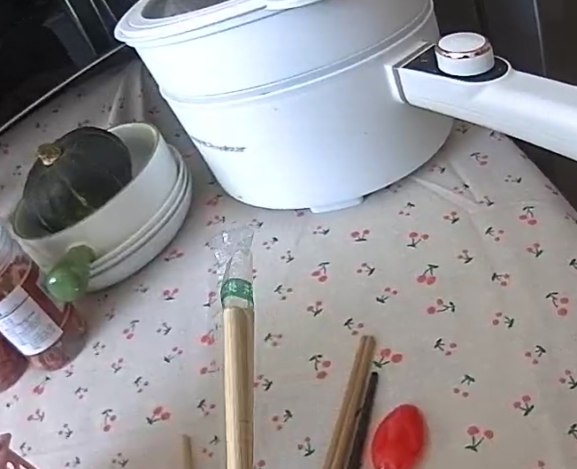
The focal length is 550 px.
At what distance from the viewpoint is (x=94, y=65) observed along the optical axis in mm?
555

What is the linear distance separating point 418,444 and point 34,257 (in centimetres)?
31.6

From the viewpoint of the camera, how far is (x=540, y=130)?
0.28 metres

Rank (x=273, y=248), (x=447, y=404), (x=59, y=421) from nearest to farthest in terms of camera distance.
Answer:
(x=447, y=404) < (x=59, y=421) < (x=273, y=248)

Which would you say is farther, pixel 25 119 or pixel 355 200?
pixel 25 119

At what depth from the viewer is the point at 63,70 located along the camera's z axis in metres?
0.54

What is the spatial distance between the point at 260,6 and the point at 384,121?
118 mm

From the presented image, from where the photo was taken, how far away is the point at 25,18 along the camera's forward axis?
49.0 centimetres

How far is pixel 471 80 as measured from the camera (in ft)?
0.97

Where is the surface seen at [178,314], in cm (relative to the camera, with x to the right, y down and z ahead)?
(-8.1, 5.8, 39.1)

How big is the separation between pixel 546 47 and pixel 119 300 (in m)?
0.43

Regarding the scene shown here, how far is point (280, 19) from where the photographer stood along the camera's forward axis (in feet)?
1.00

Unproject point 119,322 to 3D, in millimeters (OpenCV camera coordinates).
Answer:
(-132, 66, 408)

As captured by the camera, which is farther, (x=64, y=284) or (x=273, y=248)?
(x=273, y=248)

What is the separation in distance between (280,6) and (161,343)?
240 millimetres

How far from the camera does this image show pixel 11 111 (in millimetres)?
524

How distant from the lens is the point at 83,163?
41.3 cm

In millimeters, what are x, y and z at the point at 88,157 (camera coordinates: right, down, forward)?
(-156, -68, 416)

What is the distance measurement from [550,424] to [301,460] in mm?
135

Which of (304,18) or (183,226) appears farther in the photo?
(183,226)

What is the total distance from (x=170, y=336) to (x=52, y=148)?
0.628 ft

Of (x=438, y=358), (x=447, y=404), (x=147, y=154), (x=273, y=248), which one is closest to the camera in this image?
(x=447, y=404)

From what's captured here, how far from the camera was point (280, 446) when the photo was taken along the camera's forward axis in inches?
11.22
